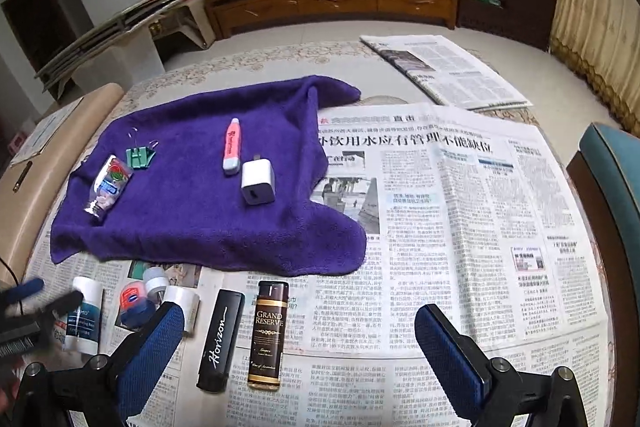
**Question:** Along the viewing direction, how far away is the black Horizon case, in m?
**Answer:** 0.175 m

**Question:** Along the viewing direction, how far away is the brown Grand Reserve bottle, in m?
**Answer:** 0.175 m

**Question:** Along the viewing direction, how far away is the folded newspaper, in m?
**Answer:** 0.322 m

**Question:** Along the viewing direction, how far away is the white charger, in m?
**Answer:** 0.218 m

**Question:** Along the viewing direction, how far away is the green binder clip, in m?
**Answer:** 0.295 m

